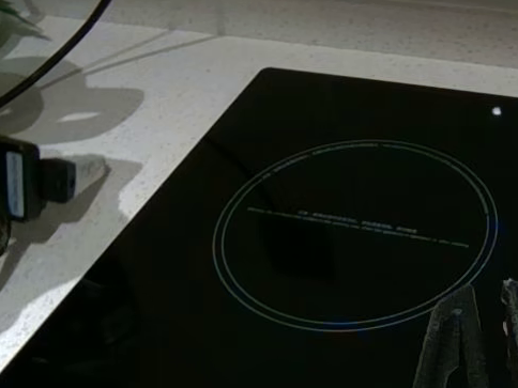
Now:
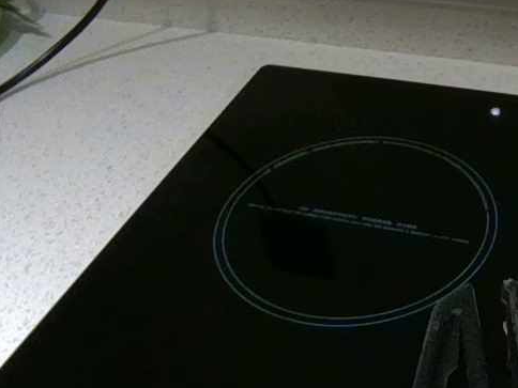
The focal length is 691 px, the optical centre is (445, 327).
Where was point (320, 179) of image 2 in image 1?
[320, 182]
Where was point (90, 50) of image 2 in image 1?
[90, 53]
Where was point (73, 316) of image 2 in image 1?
[72, 322]
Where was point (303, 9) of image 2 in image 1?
[303, 11]
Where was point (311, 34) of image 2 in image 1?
[311, 37]
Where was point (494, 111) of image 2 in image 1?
[495, 112]
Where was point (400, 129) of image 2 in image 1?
[400, 132]
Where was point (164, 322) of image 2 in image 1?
[163, 327]
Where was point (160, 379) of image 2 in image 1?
[159, 385]
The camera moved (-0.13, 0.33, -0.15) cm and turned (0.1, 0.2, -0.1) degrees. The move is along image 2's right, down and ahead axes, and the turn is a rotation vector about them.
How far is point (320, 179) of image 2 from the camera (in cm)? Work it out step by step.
Match in image 1: (320, 182)
Lens distortion: small
Corrected for the turn = (320, 182) rotated by (-0.1, -0.2, 0.1) degrees = (318, 183)
Parallax in y = 183 - 179 = 4 px, too small to triangulate
Depth ≈ 49.4 cm
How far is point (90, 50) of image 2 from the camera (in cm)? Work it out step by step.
Match in image 1: (90, 53)
Lens distortion: small
Corrected for the turn = (90, 53) rotated by (-0.1, -0.2, 0.1) degrees = (88, 53)
Parallax in y = 53 - 50 = 3 px, too small to triangulate
Depth ≈ 63.3 cm
